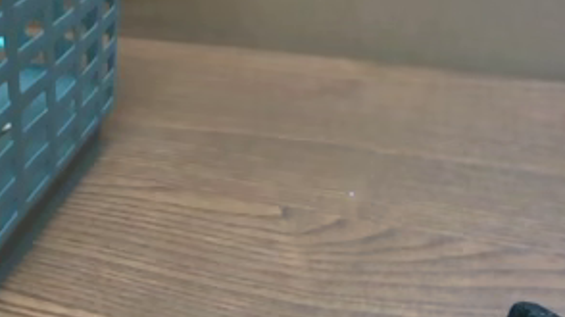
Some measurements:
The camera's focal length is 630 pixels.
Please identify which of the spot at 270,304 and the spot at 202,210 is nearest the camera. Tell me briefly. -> Looks like the spot at 270,304.
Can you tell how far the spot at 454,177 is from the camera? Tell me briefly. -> The spot at 454,177 sits about 484 millimeters away.
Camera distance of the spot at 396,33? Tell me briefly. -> I'd say 649 millimeters.
